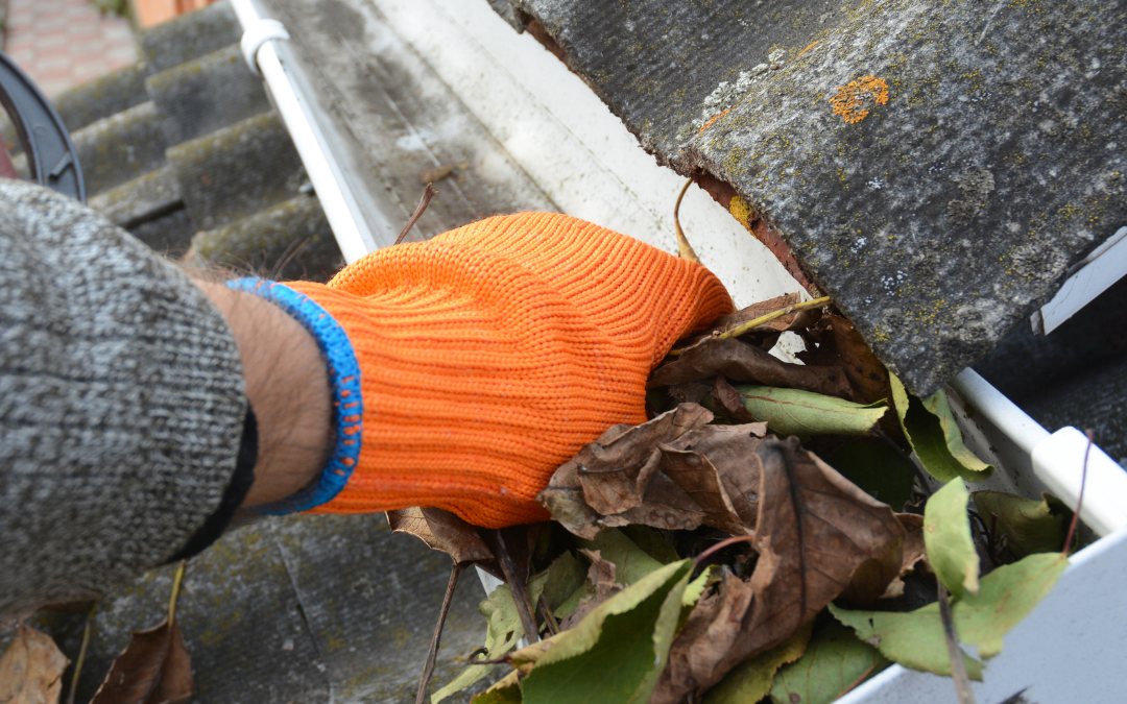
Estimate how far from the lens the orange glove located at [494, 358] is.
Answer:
34.6 cm
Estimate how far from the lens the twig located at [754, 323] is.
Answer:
38.9 cm
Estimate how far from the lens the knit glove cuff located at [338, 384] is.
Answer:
29.9 cm
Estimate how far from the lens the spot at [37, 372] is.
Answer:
23.0 cm
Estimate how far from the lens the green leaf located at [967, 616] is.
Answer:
27.7 cm
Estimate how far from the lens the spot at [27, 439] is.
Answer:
22.9 cm
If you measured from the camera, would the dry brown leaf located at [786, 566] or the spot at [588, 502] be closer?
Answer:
the dry brown leaf located at [786, 566]
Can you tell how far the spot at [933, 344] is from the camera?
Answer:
32.6 cm
